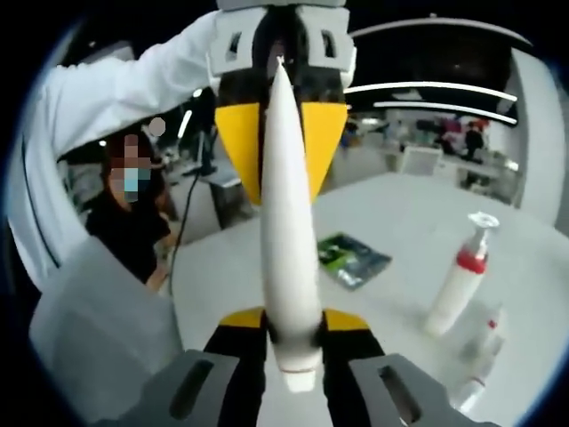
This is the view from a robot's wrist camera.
depth of the spot at pixel column 264, row 154 - 76 mm
depth of the spot at pixel column 366, row 259 - 341 mm
depth of the spot at pixel column 410, row 220 - 467 mm
depth of the spot at pixel column 338, row 332 - 76 mm
